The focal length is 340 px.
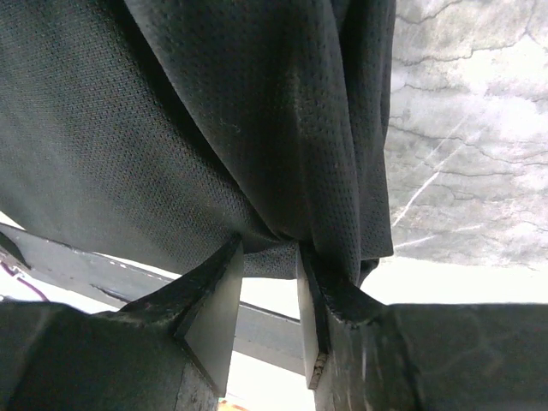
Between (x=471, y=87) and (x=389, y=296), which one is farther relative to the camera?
(x=389, y=296)

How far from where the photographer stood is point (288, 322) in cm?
23.5

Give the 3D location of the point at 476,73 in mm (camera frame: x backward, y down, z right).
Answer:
(-79, -31, 47)

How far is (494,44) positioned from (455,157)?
0.032 metres

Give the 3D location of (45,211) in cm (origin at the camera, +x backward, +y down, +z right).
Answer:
(-18.1, 0.4, -12.8)

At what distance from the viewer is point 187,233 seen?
143 millimetres

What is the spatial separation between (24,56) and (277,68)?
8.6 cm

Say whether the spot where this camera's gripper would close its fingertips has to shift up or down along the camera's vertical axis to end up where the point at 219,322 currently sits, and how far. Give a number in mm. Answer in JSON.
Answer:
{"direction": "down", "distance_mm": 19}

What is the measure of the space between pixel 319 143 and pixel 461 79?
0.123 ft

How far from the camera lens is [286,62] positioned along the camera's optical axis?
8.1 cm

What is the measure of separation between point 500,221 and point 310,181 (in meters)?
0.066

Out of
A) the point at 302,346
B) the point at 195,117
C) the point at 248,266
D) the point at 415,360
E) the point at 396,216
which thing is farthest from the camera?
the point at 302,346

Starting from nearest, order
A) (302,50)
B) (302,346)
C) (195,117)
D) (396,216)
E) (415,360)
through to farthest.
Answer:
(415,360) → (302,50) → (195,117) → (396,216) → (302,346)

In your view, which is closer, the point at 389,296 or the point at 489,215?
the point at 489,215

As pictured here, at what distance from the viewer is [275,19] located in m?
0.075

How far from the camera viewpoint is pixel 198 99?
3.62 inches

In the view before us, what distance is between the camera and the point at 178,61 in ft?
0.279

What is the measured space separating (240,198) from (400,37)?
0.069 metres

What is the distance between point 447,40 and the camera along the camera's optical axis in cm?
7.7

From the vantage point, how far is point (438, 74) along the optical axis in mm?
83

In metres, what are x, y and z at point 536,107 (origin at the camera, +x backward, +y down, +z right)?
(-0.080, -0.023, 0.061)

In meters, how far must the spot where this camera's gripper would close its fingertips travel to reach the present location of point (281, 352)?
0.176

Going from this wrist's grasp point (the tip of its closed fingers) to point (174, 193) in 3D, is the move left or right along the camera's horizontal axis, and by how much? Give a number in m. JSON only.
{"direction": "left", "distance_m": 0.035}

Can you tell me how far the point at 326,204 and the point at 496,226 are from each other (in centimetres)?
6.0

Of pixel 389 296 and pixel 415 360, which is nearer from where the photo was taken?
pixel 415 360

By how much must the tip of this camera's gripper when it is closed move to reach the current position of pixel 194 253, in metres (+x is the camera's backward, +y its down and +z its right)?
(-0.004, 0.004, -0.034)

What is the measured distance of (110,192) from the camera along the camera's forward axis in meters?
0.140
